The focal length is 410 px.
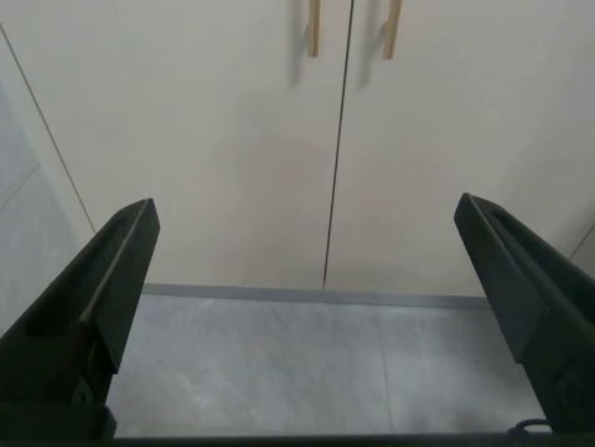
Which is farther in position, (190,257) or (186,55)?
(190,257)

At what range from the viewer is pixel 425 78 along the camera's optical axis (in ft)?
1.655

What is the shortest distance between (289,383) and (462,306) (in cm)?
39.6

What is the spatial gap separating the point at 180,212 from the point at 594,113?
0.598 meters

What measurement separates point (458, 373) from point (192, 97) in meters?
0.670

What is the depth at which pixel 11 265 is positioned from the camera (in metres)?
0.533

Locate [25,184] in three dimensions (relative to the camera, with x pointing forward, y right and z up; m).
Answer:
(0.561, -0.394, 0.057)

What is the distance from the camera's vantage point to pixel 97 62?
0.487 metres

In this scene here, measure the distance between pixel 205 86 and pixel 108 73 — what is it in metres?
0.123

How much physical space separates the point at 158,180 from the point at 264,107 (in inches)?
8.26

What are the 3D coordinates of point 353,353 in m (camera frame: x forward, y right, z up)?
(0.779, 0.107, -0.250)

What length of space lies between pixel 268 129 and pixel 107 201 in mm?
302

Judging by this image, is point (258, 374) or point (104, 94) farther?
point (258, 374)

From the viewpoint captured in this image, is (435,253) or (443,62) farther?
(435,253)

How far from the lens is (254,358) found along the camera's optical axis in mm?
764

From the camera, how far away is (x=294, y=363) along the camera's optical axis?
2.497 ft

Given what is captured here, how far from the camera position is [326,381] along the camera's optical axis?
0.741 m

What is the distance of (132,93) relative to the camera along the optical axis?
1.694 feet

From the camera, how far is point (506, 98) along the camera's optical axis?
52.0 cm

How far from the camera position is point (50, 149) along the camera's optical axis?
57.9cm

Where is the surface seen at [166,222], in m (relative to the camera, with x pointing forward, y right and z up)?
(0.677, -0.224, 0.001)
